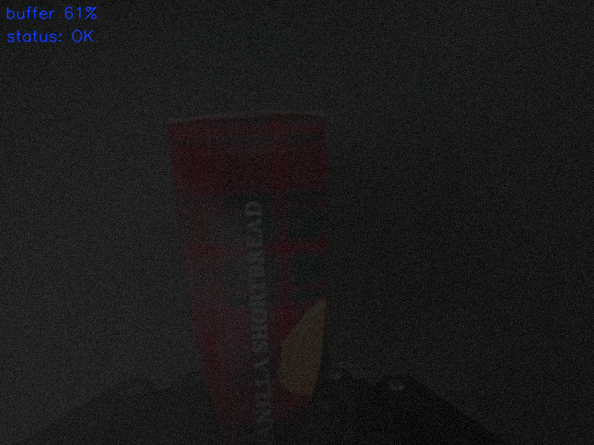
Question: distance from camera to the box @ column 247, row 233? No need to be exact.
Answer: 9 centimeters

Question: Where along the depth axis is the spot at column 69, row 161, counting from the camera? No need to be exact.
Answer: 23 centimeters

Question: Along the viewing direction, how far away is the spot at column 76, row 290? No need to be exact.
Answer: 24 centimeters

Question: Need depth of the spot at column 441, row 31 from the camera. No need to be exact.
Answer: 23 centimeters

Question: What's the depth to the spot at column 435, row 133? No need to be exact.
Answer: 24 centimeters

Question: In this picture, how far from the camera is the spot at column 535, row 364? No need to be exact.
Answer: 28 centimeters

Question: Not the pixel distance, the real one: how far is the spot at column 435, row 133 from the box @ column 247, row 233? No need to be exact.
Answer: 20 centimeters

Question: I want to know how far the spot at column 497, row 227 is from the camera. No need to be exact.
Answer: 26 centimeters

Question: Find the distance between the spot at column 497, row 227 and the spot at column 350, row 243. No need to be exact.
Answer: 11 centimeters

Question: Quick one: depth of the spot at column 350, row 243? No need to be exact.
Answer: 25 centimeters

